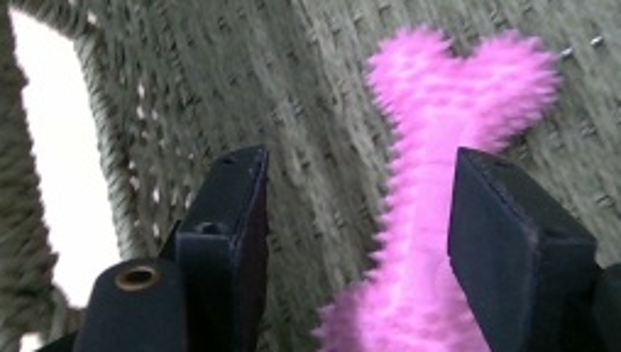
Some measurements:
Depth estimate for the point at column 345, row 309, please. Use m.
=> 0.164 m
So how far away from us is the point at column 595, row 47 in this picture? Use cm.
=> 18.0 cm
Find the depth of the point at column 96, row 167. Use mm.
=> 237 mm
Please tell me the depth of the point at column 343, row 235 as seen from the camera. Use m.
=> 0.194 m
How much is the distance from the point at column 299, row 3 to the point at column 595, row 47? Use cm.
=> 11.0 cm
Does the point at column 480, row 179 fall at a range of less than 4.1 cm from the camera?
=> No
